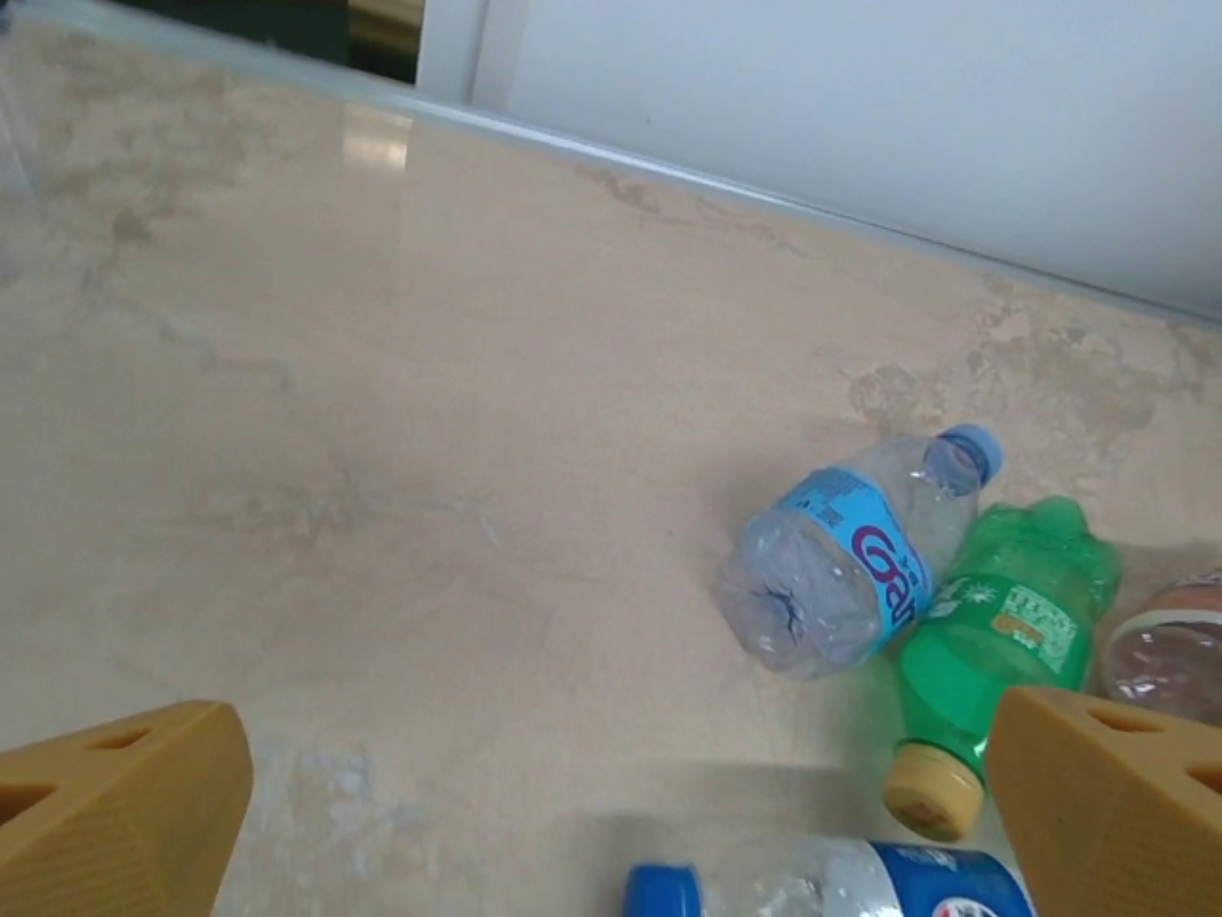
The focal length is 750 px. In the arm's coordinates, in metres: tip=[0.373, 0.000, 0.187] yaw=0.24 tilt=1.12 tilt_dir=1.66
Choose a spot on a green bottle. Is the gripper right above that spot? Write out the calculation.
Green bottle: pixel (1024, 593)
Going straight down, the gripper lands at: (440, 887)
Gap right in the picture ~ 0.202 m
Gap up in the picture ~ 0.100 m
Picture right, in the arm's axes = (cos(yaw), sin(yaw)) = (cos(0.24), sin(0.24)) = (0.971, 0.238)
Picture up, in the arm's axes = (-sin(yaw), cos(yaw)) = (-0.238, 0.971)
Move = gap right * picture right + gap up * picture up = 0.202 * (0.971, 0.238) + 0.100 * (-0.238, 0.971) = (0.172, 0.145) m
New position = tip + move = (0.373, 0.000) + (0.172, 0.145) = (0.545, 0.145) m
Length of the move = sqrt(0.172**2 + 0.145**2) = 0.225 m
Lined up (within 0.02 m)? 0.225 >= 0.02, so no
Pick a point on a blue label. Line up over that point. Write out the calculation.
Blue label: pixel (837, 497)
Going straight down, the gripper lands at: (440, 887)
Gap right in the picture ~ 0.130 m
Gap up in the picture ~ 0.134 m
Picture right, in the arm's axes = (cos(yaw), sin(yaw)) = (cos(0.24), sin(0.24)) = (0.971, 0.238)
Picture up, in the arm's axes = (-sin(yaw), cos(yaw)) = (-0.238, 0.971)
Move = gap right * picture right + gap up * picture up = 0.130 * (0.971, 0.238) + 0.134 * (-0.238, 0.971) = (0.094, 0.161) m
New position = tip + move = (0.373, 0.000) + (0.094, 0.161) = (0.467, 0.161) m
Length of the move = sqrt(0.094**2 + 0.161**2) = 0.186 m
Already lined up (within 0.02 m)? 0.186 >= 0.02, so no
